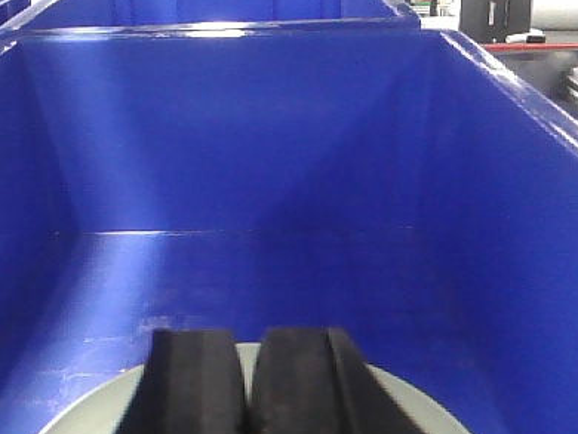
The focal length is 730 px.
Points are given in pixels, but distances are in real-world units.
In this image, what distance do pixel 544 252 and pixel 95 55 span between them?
1.165 ft

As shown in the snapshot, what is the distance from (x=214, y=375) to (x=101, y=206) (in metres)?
0.52

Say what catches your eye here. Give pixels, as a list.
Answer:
- green plate (434, 421)

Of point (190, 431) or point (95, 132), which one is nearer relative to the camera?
point (190, 431)

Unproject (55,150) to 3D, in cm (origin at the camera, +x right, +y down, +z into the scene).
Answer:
(-18.4, -5.3, 57.6)

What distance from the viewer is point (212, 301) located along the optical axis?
51.8 centimetres

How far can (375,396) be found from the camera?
9.5cm

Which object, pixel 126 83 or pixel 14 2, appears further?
pixel 14 2

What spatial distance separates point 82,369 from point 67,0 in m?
0.43

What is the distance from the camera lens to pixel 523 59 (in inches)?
42.39

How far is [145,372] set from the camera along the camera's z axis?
10.1 centimetres

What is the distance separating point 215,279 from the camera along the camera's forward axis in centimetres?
54.4

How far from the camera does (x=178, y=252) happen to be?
1.895ft

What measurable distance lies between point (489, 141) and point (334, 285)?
6.23 inches

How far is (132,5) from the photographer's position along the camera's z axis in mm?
961

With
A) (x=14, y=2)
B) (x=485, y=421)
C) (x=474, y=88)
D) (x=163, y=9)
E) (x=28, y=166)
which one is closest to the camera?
(x=485, y=421)

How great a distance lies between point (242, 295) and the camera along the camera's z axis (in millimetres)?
524

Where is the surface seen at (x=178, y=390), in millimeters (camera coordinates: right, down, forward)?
(-14, 22, 95)
